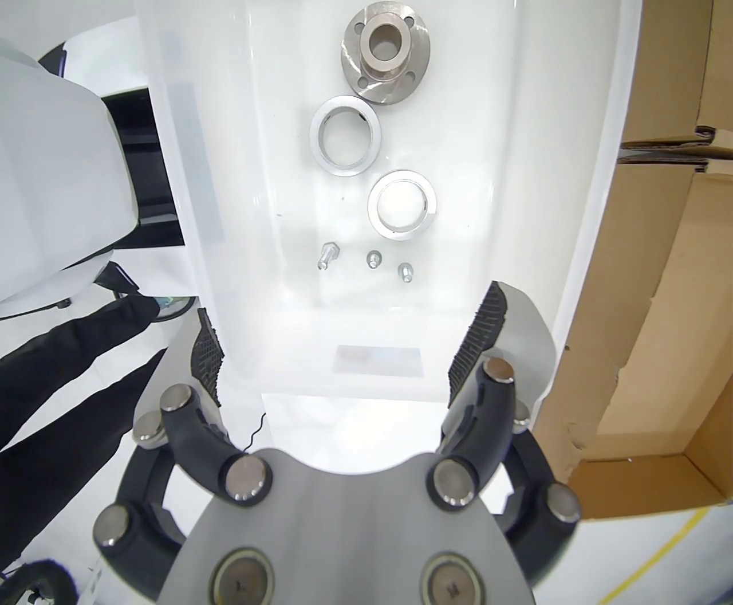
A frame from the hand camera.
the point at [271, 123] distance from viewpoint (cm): 19.7
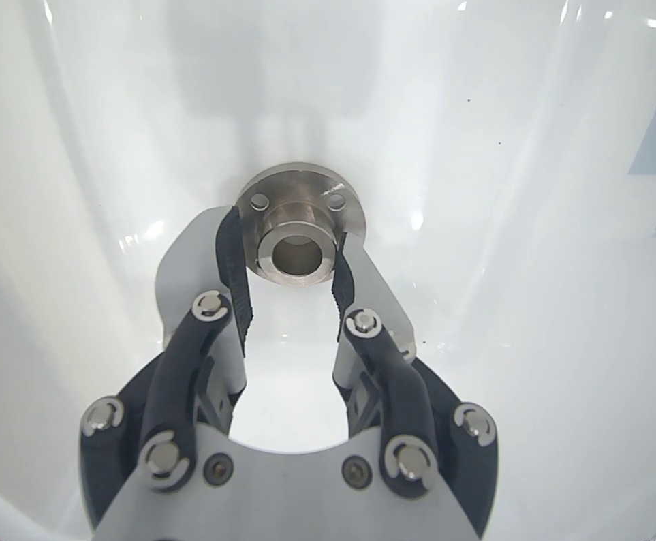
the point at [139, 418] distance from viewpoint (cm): 7.1
